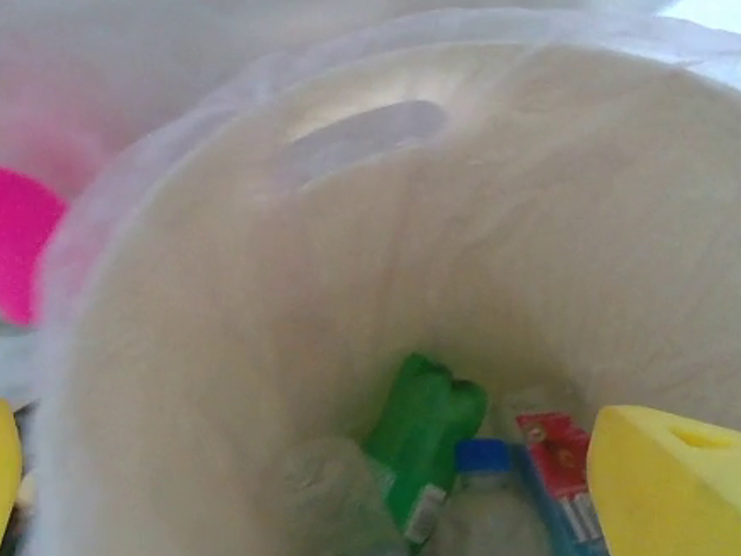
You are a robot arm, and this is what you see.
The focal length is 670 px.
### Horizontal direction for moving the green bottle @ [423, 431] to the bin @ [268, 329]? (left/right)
Left

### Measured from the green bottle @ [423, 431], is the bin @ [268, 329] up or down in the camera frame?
Up

